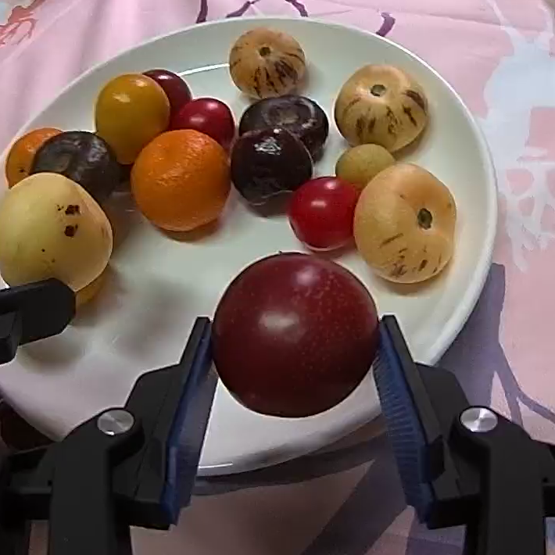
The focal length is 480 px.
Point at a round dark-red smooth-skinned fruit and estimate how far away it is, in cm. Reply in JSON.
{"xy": [294, 324], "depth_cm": 10.0}
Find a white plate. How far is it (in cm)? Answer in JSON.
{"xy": [163, 282], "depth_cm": 20.9}
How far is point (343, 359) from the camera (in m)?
0.100
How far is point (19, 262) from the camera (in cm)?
12.1
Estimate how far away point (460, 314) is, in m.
0.153
